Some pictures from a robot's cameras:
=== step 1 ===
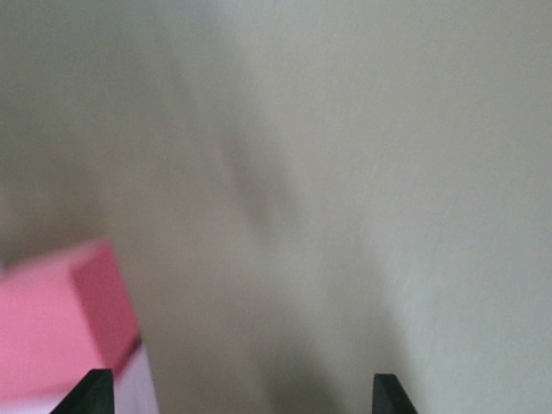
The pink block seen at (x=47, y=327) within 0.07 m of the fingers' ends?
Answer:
no
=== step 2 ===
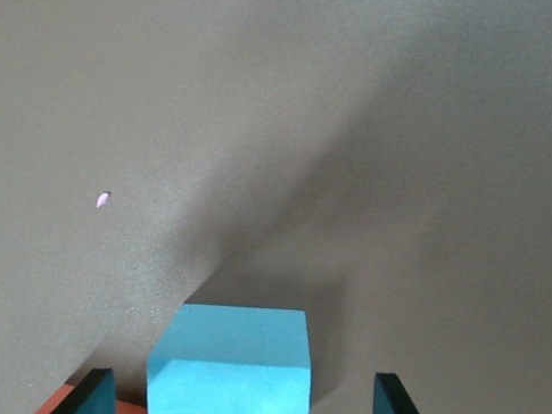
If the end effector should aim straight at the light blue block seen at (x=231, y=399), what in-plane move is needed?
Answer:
left by 0.005 m, down by 0.002 m
